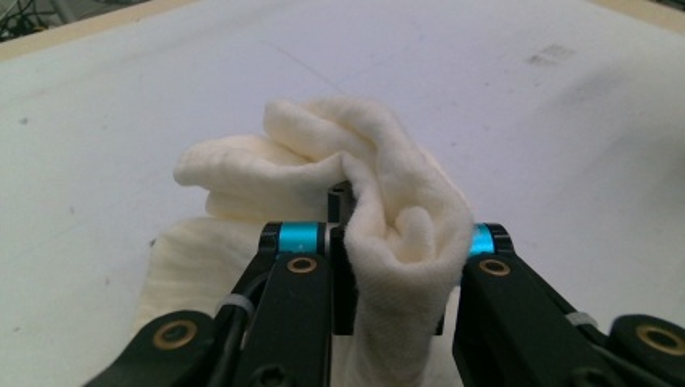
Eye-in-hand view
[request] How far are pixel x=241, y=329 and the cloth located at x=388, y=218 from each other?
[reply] 4.4cm
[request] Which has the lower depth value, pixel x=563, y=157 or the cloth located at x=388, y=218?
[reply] the cloth located at x=388, y=218
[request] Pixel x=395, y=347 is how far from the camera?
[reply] 8.2cm
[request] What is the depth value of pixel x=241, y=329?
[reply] 6.2cm
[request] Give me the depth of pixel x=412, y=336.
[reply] 7.9cm
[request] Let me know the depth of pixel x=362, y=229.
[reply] 8.2cm
